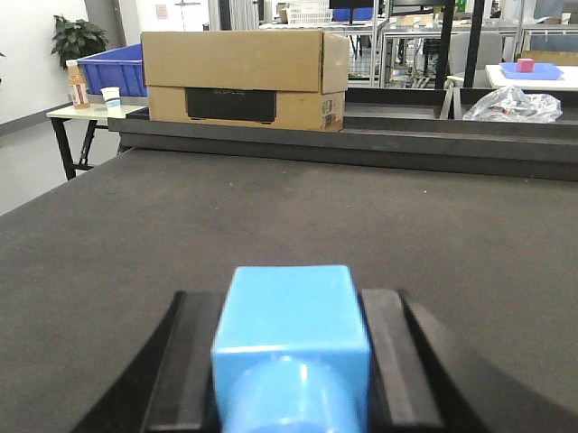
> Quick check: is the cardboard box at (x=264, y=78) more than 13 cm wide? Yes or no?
yes
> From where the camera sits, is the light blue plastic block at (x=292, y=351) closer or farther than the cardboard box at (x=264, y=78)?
closer
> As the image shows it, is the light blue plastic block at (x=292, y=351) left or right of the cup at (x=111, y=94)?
right
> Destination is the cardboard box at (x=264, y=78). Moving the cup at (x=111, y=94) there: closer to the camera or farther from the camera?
closer
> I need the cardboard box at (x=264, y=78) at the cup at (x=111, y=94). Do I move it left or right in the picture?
left
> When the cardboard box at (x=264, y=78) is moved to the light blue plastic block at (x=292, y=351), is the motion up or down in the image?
down
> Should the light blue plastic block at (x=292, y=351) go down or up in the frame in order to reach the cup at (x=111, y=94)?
up
